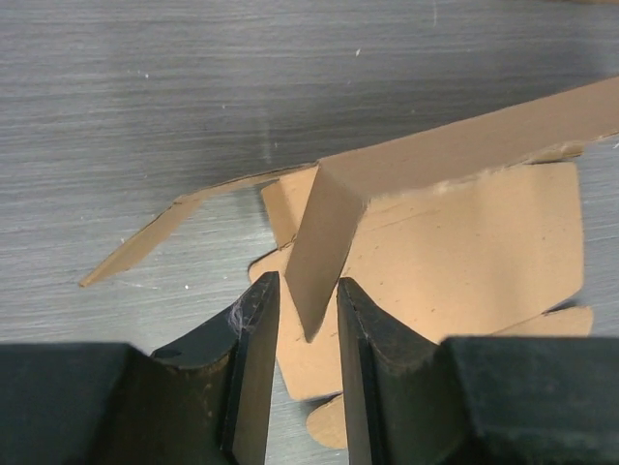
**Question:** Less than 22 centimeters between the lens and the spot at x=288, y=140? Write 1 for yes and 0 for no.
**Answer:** 0

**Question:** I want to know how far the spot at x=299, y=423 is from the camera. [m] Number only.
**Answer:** 0.407

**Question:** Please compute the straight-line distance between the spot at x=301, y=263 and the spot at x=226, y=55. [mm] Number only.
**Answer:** 231

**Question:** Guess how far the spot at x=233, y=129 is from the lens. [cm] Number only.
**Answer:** 33.4

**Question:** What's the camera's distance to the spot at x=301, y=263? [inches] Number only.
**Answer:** 6.8

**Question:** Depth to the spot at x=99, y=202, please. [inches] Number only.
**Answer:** 12.7

